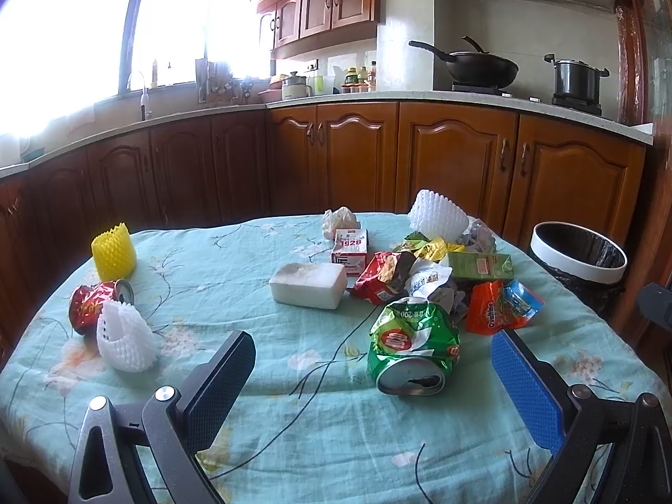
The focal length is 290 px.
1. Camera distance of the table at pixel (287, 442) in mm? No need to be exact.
200 mm
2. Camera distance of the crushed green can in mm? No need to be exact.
243 mm
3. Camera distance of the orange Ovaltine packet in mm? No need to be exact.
310 mm
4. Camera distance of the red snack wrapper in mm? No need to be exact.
371 mm
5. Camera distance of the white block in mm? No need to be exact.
371 mm
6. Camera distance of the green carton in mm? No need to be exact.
353 mm
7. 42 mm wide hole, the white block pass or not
no
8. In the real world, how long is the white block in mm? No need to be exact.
105 mm
